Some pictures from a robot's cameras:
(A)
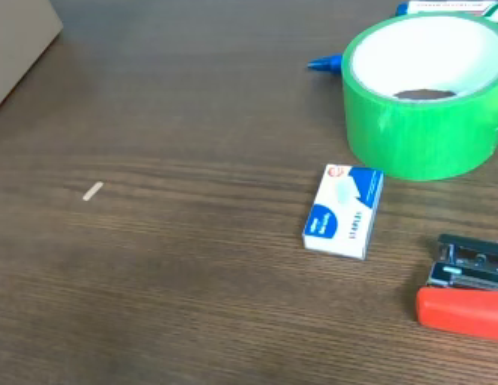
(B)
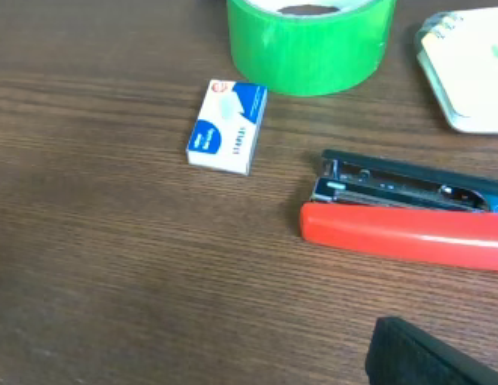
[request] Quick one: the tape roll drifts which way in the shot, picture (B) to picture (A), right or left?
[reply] right
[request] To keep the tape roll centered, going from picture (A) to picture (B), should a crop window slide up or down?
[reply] up
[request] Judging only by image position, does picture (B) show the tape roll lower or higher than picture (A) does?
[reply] higher
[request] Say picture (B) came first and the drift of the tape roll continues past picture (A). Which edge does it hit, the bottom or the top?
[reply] the bottom
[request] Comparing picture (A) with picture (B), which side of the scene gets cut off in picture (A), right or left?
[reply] right
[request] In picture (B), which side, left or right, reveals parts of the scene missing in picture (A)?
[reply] right
